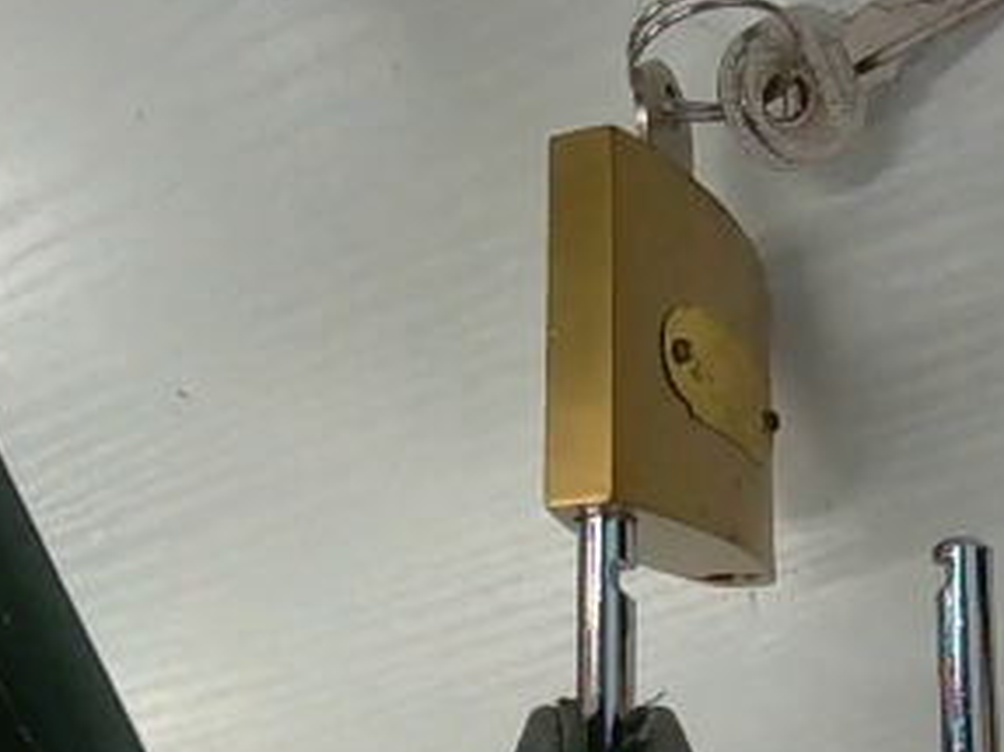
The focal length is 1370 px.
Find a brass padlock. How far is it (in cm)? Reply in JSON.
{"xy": [655, 355], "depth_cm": 15.8}
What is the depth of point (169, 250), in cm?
23.4
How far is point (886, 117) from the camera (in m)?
0.193
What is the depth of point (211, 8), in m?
0.219
